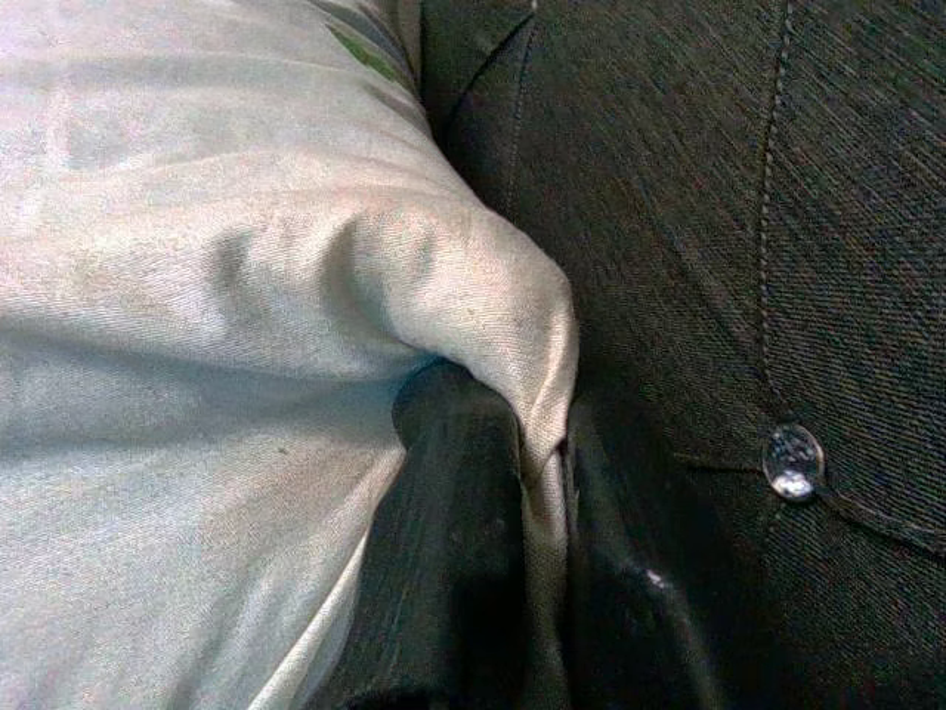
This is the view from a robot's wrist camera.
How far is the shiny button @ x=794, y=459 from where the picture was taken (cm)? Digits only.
12.8
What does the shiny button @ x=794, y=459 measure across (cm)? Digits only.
1.4
